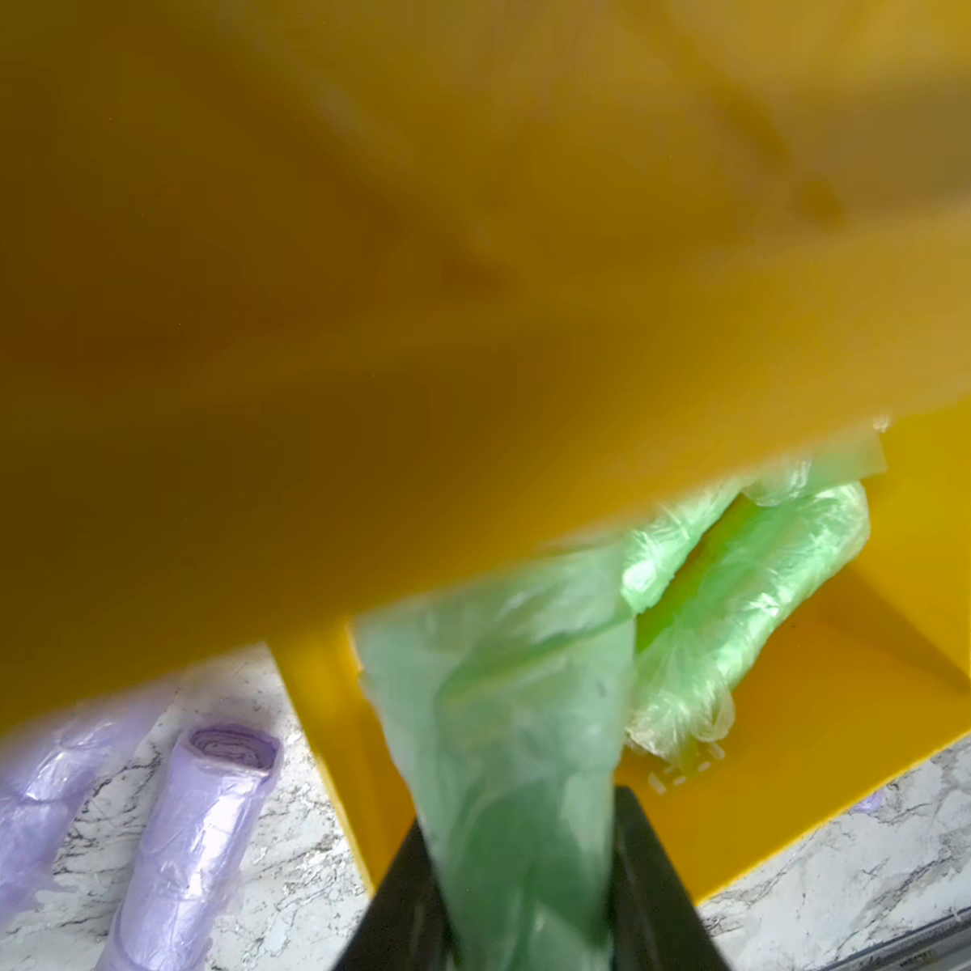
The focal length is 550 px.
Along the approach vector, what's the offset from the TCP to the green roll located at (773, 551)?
7.8 cm ahead.
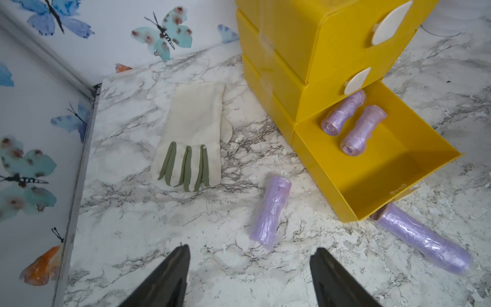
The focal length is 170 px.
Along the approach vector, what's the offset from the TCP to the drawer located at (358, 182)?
18.8 cm ahead.
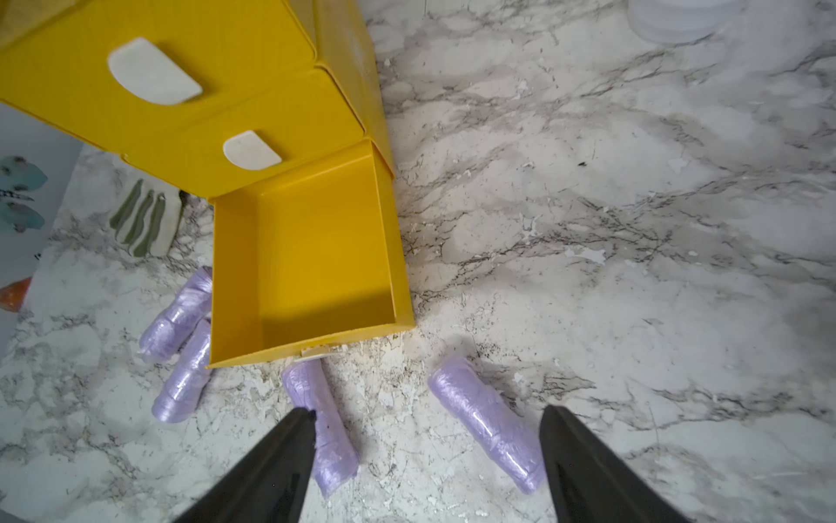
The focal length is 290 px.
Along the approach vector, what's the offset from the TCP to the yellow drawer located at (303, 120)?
19.1 cm ahead.
